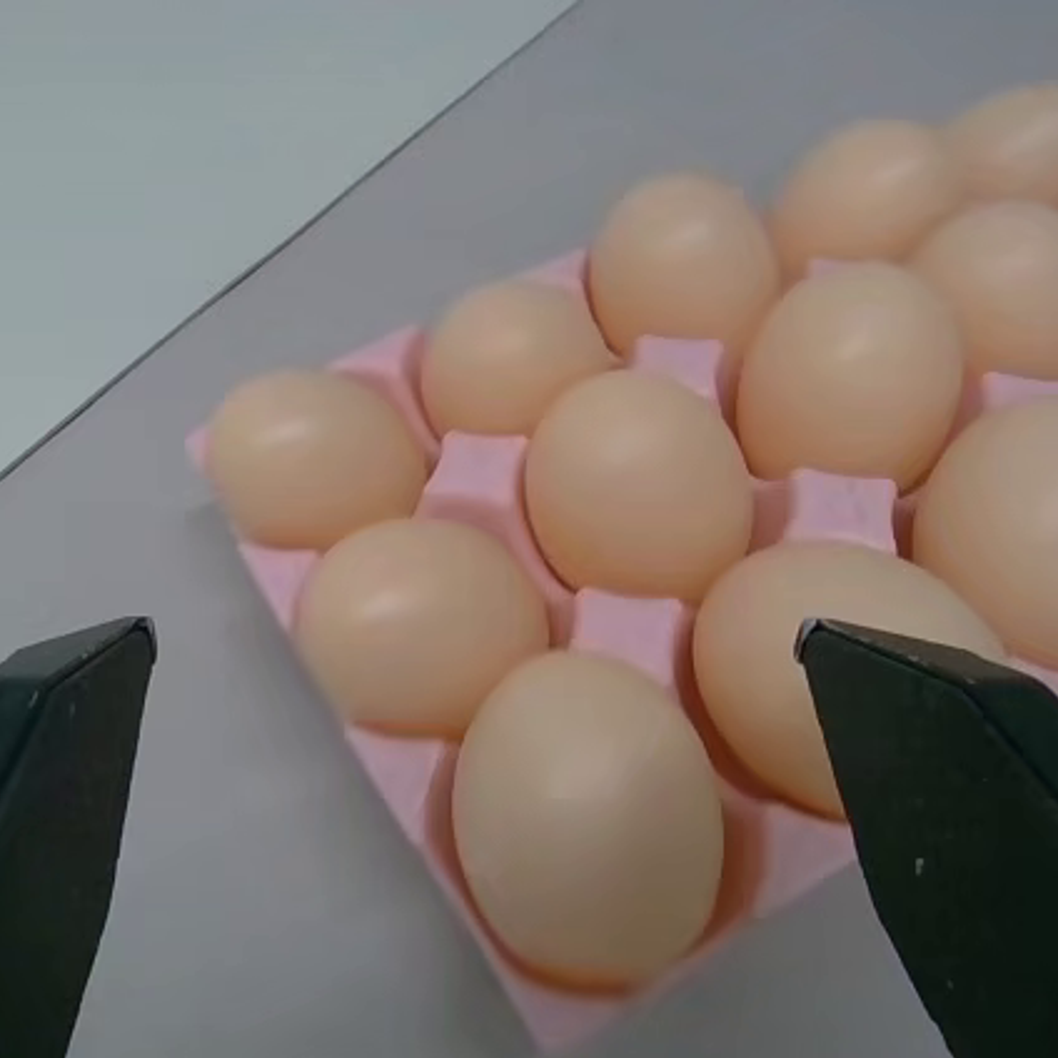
breadth of the egg seen at x=587, y=812	0.04 m
